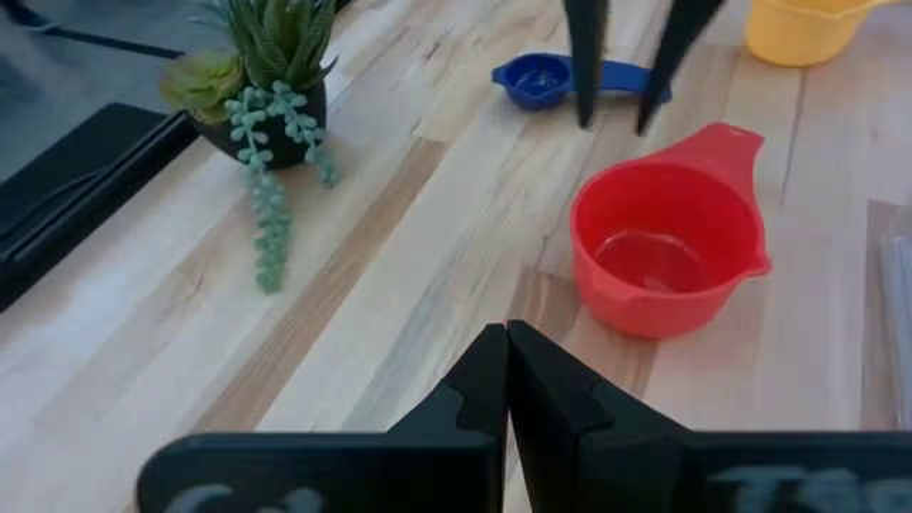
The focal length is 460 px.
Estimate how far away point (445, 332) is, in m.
0.26
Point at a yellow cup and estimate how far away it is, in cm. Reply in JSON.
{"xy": [800, 29], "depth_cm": 32.1}
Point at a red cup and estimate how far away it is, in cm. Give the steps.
Location: (666, 221)
Edges: (664, 149), (677, 334)
Apparent span = sqrt((677 - 664)^2 + (334 - 149)^2) = 185 px
Real span: about 9.7 cm
Depth = focal length * real span / apparent span = 460 * 9.7 / 185 = 24.1 cm
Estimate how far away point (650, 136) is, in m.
0.33
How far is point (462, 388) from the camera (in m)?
0.07
